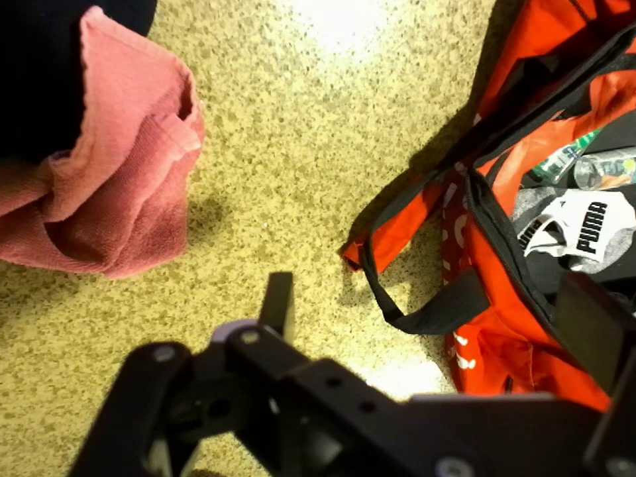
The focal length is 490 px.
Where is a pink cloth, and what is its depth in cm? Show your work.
Position in the image: (82, 214)
Edges: (52, 268), (177, 58)
Apparent span = sqrt((177 - 52)^2 + (268 - 58)^2) = 244 px
Actual span ≈ 16.6 cm
Distance = focal length * actual span / apparent span = 490 * 16.6 / 244 = 33.3 cm
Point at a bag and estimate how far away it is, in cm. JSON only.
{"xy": [635, 68], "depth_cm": 37.6}
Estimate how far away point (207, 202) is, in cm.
39.9
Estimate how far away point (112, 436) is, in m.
0.083
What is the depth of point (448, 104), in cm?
42.6
